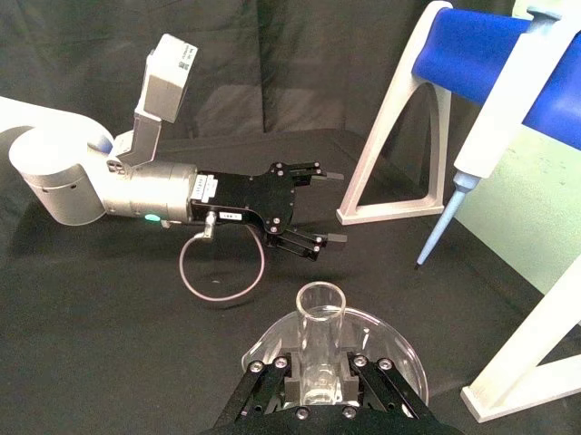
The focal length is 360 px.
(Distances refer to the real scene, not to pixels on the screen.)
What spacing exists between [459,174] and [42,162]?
0.345 m

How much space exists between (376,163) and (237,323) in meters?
0.426

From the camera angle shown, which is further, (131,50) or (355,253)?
(131,50)

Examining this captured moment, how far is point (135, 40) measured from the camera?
61.1 cm

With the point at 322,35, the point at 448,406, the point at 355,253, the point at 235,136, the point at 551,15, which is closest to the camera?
the point at 551,15

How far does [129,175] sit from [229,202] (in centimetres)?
9.0

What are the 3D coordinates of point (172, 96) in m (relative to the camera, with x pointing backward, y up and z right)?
(-0.231, 0.079, -0.076)

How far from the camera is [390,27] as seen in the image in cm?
68.7

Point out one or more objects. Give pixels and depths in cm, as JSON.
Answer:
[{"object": "test tube", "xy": [320, 331], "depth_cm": 13.4}]

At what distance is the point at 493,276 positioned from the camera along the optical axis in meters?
0.426

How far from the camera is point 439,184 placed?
1.672ft

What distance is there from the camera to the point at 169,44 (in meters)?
0.228

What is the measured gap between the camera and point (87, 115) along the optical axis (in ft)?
2.191

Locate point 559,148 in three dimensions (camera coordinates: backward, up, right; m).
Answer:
(-0.633, 0.126, 0.483)

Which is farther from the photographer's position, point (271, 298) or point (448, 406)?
point (271, 298)

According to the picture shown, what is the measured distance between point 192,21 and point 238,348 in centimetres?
55.3

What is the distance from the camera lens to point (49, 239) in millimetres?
450

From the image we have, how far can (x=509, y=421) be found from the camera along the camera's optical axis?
0.289m
